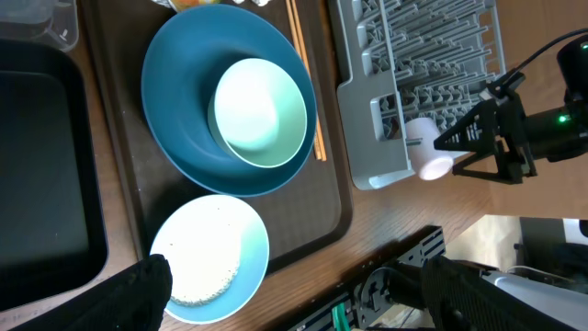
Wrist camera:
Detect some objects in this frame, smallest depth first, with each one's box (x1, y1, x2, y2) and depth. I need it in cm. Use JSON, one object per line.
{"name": "black rectangular tray", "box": [0, 40, 107, 311], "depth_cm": 24.3}
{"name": "blue plate", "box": [141, 5, 316, 197], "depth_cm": 30.8}
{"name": "light blue bowl", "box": [155, 195, 269, 325], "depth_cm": 32.8}
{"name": "mint green cup", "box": [208, 59, 308, 168], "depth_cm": 36.8}
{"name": "brown serving tray", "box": [82, 0, 353, 274], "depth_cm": 42.3}
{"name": "wooden chopstick", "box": [286, 0, 326, 161], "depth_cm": 43.1}
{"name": "gray dish rack", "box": [329, 0, 505, 189], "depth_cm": 57.1}

